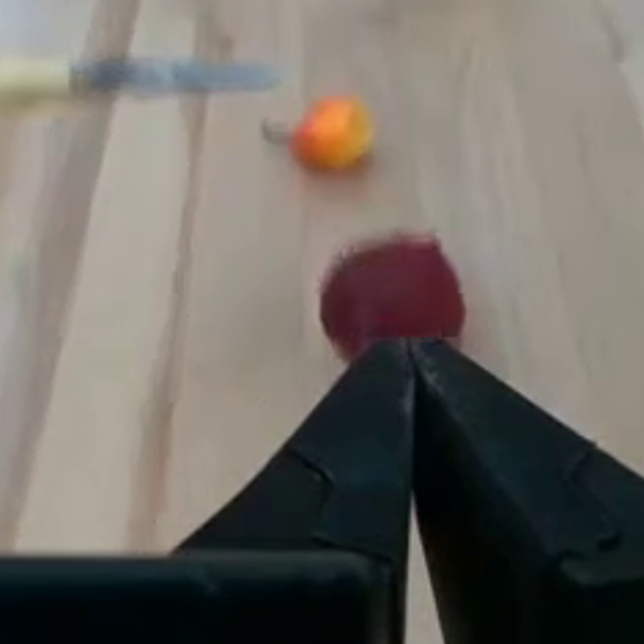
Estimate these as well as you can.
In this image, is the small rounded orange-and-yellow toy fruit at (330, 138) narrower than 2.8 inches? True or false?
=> True
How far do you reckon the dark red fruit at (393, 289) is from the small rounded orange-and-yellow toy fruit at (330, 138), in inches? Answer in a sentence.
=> From the dark red fruit at (393, 289) to the small rounded orange-and-yellow toy fruit at (330, 138) it is 4.0 inches.
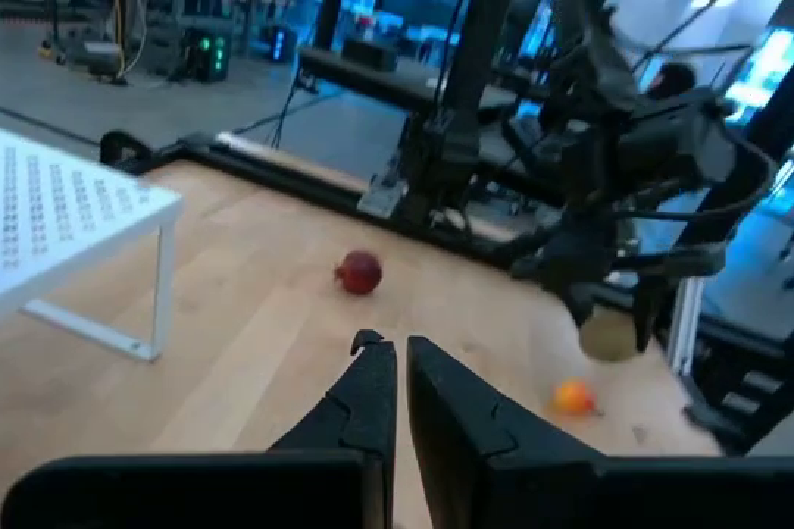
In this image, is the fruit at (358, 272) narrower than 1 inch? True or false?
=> False
